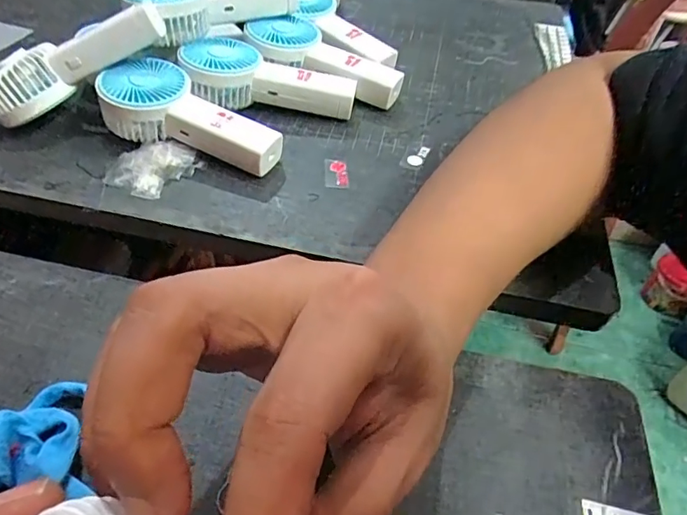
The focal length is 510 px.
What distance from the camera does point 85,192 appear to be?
0.328 m

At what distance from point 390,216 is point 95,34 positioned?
236 millimetres

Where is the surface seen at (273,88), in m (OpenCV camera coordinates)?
(-0.054, -0.130, 0.387)

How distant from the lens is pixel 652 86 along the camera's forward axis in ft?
0.910

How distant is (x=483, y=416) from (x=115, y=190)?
263 mm

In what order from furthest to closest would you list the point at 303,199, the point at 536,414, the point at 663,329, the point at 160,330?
the point at 663,329
the point at 303,199
the point at 536,414
the point at 160,330

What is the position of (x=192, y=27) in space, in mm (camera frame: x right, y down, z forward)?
(-116, -176, 383)

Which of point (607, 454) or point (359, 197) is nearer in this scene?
point (607, 454)

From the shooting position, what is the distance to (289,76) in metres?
0.390

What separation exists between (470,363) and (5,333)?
9.51 inches

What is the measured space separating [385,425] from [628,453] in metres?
0.150

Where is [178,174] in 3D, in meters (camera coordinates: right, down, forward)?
(-0.114, -0.057, 0.344)

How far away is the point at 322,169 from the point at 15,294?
0.208m

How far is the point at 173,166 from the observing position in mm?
343

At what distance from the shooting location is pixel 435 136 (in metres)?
0.400

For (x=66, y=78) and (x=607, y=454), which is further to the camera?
(x=66, y=78)

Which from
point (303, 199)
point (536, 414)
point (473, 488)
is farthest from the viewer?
point (303, 199)

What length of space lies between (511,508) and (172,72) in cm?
34.6

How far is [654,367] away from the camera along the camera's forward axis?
4.102ft

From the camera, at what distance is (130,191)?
12.98 inches

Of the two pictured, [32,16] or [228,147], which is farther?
[32,16]

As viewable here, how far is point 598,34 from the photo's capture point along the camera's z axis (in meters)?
2.016

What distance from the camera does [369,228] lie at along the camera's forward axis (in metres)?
0.325
